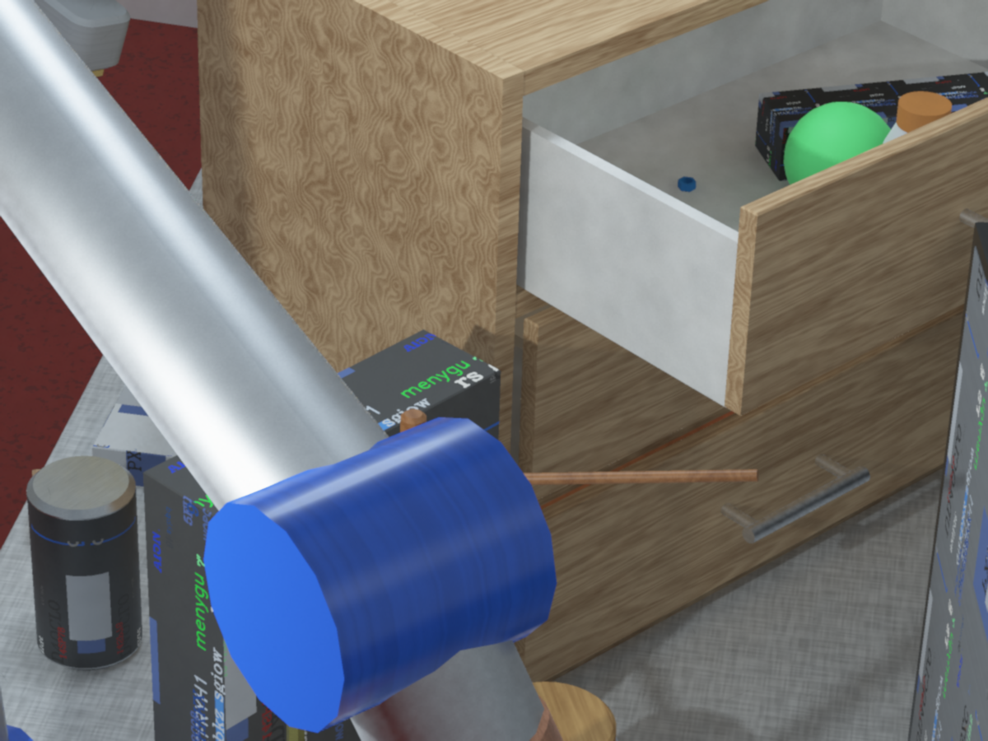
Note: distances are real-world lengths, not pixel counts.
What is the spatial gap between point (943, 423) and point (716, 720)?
31.2 centimetres

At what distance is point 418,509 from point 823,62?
1.027m

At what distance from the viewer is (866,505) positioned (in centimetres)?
202.4

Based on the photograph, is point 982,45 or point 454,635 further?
point 982,45

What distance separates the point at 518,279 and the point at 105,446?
1.448 feet

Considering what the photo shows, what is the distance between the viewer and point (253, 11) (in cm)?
174.7

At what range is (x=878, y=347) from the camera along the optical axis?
6.361ft

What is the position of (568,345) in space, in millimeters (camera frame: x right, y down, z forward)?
(43, -14, 1706)

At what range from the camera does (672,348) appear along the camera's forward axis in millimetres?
1600

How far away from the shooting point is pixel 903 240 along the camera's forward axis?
1609 mm

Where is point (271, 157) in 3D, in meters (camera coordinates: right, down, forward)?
(-0.133, -0.127, 1.785)

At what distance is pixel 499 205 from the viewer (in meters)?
1.631

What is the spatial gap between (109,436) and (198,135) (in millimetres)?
2344

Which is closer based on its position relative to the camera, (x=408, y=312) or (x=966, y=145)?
(x=966, y=145)

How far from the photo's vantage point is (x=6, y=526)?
3494mm

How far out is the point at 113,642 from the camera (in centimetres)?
184.4

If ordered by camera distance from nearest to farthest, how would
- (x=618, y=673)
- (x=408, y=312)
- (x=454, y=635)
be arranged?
(x=454, y=635) → (x=408, y=312) → (x=618, y=673)

